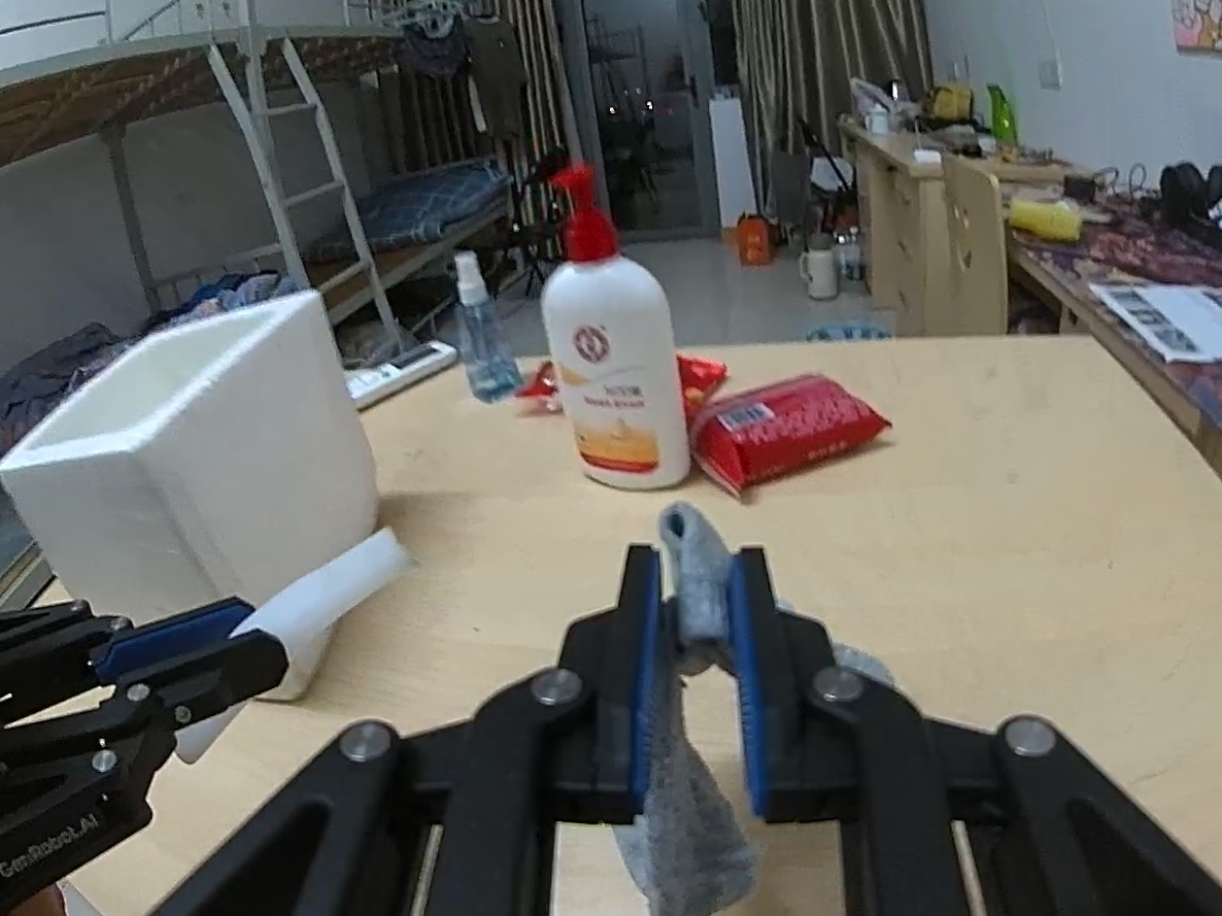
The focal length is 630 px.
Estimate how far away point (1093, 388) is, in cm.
44.1
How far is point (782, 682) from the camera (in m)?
0.08
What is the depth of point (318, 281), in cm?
230.9
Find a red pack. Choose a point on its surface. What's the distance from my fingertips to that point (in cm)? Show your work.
Where the fingertips would meet: pixel (699, 577), depth ~ 12.9 cm
Red pack: pixel (752, 437), depth ~ 37.9 cm
Forward = object depth - fingertip depth = 37.9 - 12.9 = 25.0 cm
Right of the fingertips ~ 3.4 cm
Down from the fingertips ~ -1.6 cm
Straight-line distance = sqrt(forward**2 + right**2 + down**2) = sqrt(25.0**2 + 3.4**2 + (-1.6)**2) = 25.3 cm
